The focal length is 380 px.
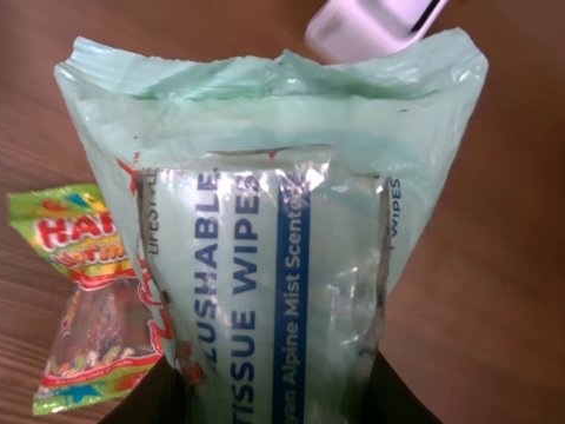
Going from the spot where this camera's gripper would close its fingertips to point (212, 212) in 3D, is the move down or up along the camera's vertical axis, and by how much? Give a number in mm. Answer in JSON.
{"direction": "up", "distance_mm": 34}

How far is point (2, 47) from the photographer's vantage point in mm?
285

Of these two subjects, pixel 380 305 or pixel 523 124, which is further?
pixel 523 124

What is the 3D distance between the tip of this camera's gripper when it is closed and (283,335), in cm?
2.7

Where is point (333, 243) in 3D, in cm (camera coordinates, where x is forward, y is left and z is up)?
(6.9, -0.9, -0.6)

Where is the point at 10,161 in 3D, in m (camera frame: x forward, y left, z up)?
(0.287, 0.209, 0.038)

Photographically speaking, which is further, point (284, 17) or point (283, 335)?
point (284, 17)

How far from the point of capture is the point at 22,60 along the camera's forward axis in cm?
29.0

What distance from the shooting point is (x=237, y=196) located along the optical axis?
2.69 inches

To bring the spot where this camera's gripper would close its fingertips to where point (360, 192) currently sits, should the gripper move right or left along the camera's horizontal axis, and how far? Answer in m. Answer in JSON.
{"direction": "right", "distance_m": 0.017}

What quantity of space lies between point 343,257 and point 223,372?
3.2 cm

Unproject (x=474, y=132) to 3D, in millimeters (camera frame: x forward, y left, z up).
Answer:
(476, -238, 98)

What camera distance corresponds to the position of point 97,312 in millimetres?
282

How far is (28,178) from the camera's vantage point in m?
0.29

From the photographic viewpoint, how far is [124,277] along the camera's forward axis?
0.28 meters

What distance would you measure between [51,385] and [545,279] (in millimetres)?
590

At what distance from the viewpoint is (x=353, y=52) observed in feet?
1.17

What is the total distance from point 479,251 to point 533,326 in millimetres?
149

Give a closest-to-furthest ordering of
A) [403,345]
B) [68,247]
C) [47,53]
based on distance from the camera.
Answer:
[68,247]
[47,53]
[403,345]

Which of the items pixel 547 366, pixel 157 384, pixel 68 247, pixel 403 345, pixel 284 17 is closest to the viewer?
pixel 157 384

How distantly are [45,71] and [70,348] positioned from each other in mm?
215

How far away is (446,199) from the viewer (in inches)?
17.96

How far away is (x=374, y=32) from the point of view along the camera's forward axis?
1.124 ft

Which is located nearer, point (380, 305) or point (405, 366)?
point (380, 305)

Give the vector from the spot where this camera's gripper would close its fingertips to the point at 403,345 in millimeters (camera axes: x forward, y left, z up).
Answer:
(337, -139, -117)

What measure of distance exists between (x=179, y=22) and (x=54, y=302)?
259 millimetres

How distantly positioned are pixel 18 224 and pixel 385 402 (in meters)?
0.28
